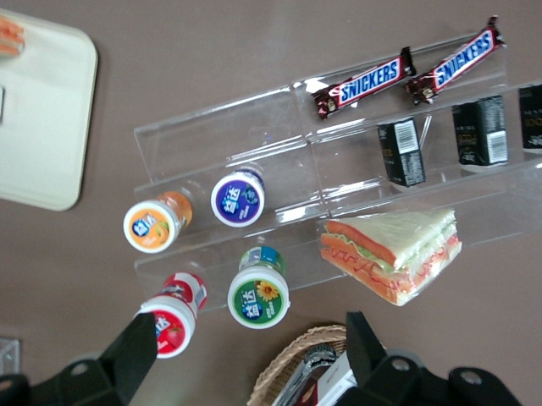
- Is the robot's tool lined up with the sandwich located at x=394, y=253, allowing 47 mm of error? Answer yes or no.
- No
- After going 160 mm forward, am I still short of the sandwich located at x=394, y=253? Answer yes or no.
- No
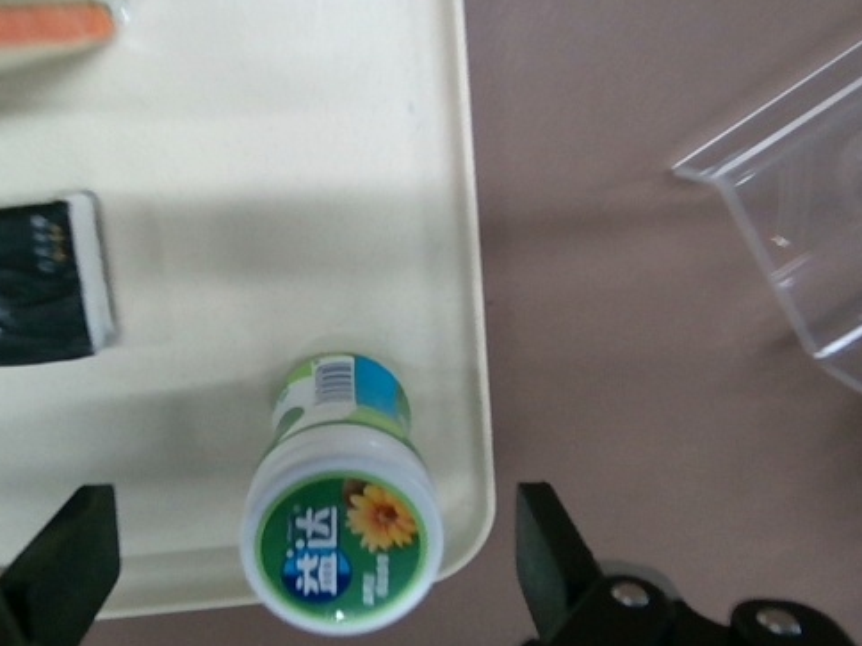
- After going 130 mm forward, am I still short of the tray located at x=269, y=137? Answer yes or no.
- No
